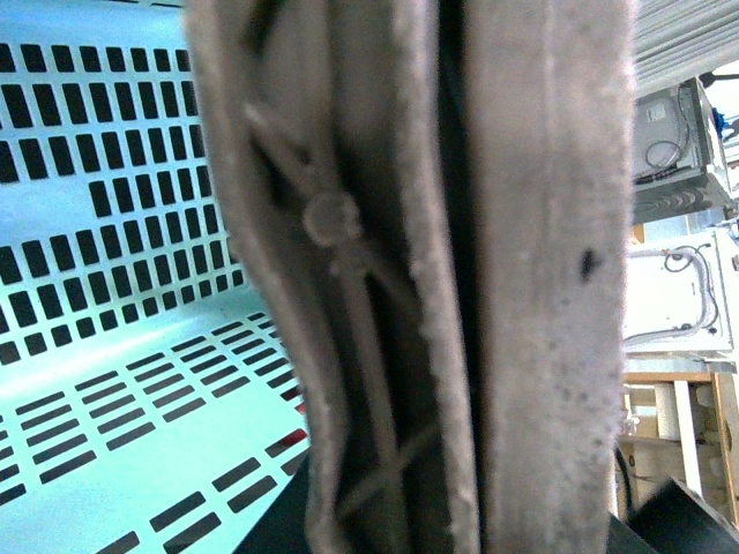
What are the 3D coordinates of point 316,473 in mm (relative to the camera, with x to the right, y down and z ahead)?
(-7, 26, 63)

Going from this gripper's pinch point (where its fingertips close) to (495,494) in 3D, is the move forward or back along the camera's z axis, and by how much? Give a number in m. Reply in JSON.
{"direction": "back", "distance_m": 0.043}

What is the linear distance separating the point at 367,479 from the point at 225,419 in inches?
8.21

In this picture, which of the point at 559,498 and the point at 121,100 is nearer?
the point at 559,498

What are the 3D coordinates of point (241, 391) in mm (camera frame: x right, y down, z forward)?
(-74, 64, 269)

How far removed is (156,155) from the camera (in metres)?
0.279

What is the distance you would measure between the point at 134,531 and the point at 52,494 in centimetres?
4.8

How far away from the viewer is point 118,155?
0.869ft

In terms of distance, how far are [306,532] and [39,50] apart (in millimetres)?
277

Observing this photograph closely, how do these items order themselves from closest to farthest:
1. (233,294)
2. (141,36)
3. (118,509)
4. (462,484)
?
(462,484) < (118,509) < (141,36) < (233,294)

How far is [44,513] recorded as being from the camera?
20.3cm

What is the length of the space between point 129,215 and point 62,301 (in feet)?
0.206

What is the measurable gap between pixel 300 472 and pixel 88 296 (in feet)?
0.858

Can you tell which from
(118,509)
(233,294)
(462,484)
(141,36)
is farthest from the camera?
(233,294)

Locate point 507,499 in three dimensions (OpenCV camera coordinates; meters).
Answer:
(0.018, 0.028, 0.059)

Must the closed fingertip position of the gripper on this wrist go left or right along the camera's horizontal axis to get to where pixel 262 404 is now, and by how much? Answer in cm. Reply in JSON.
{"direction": "left", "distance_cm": 7.1}

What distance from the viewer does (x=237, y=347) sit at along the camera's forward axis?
30.2cm

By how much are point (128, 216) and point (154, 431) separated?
127 millimetres

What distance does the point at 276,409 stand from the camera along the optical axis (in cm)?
25.9

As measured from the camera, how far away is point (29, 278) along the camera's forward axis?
0.831ft

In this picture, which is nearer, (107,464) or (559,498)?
(559,498)

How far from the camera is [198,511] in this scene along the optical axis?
0.670ft

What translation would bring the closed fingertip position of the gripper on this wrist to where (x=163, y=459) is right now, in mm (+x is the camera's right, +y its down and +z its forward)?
(-112, 69, 124)

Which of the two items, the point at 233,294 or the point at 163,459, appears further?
the point at 233,294

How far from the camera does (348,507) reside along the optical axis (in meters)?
0.060

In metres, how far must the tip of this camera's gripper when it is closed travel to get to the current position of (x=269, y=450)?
0.161

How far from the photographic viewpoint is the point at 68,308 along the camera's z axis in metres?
0.268
